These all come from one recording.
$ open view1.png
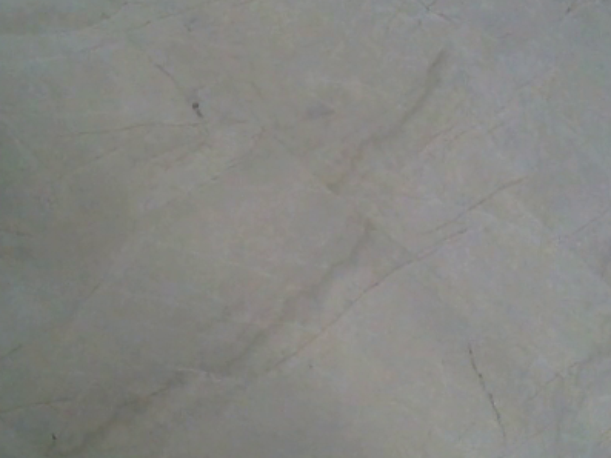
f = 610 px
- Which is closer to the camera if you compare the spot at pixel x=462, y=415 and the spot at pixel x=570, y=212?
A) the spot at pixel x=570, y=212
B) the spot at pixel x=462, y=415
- B) the spot at pixel x=462, y=415
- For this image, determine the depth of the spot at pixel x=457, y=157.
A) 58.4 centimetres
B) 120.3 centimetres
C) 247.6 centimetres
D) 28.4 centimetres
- D) 28.4 centimetres
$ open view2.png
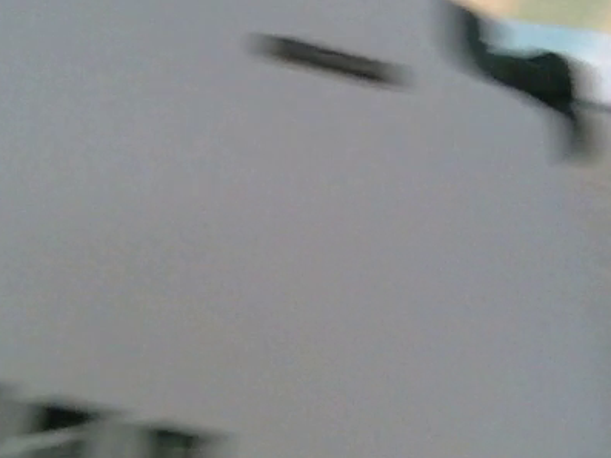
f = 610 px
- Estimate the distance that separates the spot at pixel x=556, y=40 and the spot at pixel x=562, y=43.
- 0.9 centimetres
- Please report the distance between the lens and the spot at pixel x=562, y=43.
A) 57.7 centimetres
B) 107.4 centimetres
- A) 57.7 centimetres
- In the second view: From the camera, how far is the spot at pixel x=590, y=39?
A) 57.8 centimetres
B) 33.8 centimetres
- A) 57.8 centimetres
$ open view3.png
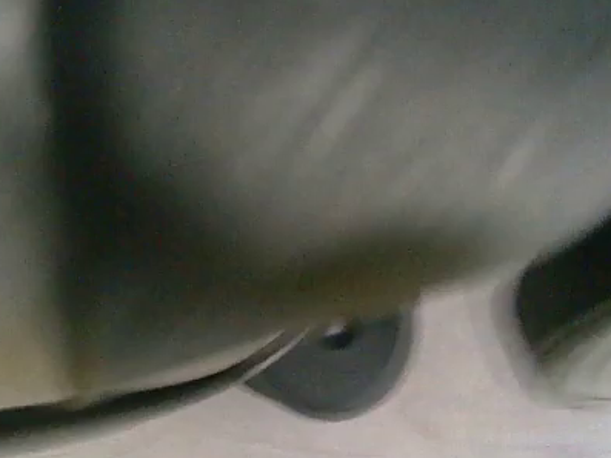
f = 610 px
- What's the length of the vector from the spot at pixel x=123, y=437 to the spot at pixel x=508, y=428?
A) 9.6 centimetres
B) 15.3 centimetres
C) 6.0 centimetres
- B) 15.3 centimetres
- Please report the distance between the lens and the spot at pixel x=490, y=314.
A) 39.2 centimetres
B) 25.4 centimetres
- B) 25.4 centimetres
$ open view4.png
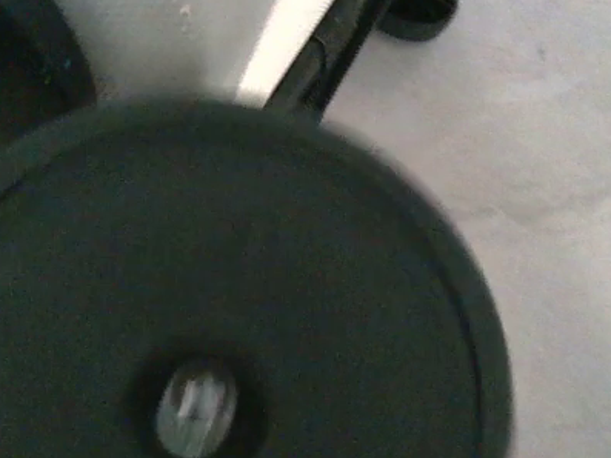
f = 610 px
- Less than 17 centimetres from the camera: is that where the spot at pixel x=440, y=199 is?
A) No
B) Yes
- A) No
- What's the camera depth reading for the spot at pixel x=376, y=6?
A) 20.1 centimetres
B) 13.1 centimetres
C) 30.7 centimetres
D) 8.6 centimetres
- A) 20.1 centimetres
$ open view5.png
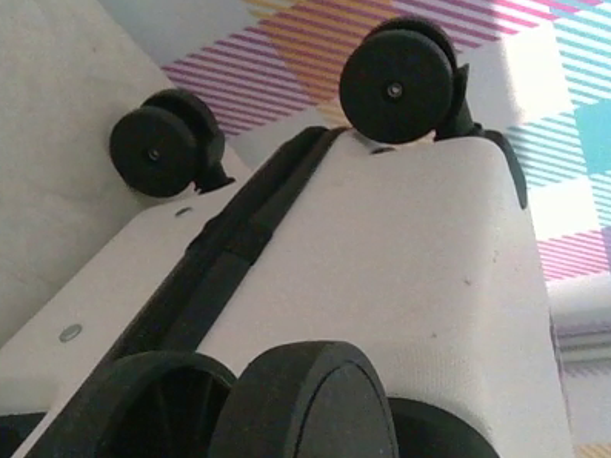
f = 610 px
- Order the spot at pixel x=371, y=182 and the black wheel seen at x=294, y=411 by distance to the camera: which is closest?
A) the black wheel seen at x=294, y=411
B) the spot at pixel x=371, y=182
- A) the black wheel seen at x=294, y=411
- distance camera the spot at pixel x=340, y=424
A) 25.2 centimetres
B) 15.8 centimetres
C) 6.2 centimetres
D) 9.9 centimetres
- D) 9.9 centimetres
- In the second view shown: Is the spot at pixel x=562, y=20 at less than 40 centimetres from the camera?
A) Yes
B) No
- B) No
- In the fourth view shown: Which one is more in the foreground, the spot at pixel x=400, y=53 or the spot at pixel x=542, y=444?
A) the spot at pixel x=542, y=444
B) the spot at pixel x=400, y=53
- A) the spot at pixel x=542, y=444
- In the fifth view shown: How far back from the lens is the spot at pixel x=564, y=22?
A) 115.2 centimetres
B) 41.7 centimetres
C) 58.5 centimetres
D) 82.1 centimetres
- B) 41.7 centimetres
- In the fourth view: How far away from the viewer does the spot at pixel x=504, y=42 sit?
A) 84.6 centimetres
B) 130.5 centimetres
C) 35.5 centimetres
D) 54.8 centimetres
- C) 35.5 centimetres
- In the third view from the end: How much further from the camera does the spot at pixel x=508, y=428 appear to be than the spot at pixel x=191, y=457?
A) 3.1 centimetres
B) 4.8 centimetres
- B) 4.8 centimetres
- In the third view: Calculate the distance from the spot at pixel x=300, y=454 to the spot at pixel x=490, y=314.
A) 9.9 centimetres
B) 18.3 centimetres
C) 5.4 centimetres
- A) 9.9 centimetres
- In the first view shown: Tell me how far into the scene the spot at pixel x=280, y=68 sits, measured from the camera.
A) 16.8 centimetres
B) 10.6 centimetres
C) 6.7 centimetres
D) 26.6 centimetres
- D) 26.6 centimetres
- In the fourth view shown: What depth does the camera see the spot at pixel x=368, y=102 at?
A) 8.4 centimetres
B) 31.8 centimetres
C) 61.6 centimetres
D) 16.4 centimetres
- B) 31.8 centimetres
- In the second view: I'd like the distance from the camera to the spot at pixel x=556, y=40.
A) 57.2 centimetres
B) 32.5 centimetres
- A) 57.2 centimetres
